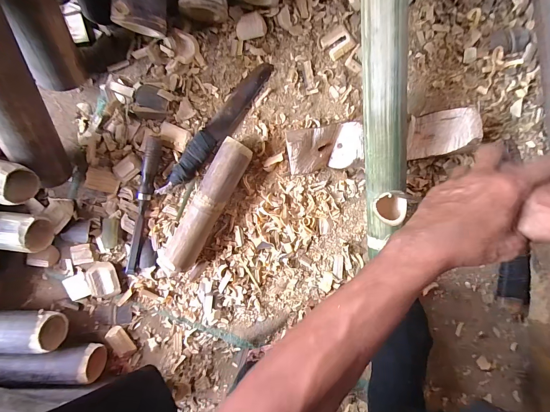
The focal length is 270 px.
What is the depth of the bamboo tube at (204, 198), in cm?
46.5
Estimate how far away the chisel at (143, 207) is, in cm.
48.2
